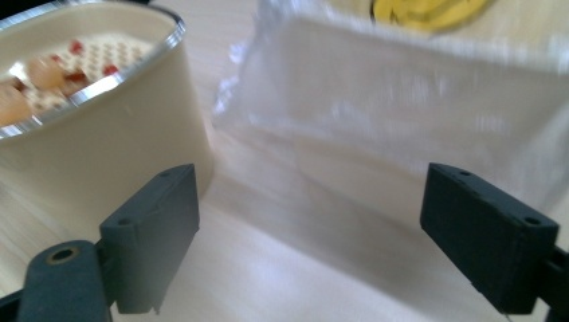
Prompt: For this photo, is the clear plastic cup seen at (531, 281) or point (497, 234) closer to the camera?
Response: Clear plastic cup not found.

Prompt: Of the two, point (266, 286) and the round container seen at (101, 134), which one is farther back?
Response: point (266, 286)

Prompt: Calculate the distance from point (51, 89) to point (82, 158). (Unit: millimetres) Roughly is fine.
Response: 85

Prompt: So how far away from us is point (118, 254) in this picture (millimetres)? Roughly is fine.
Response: 65

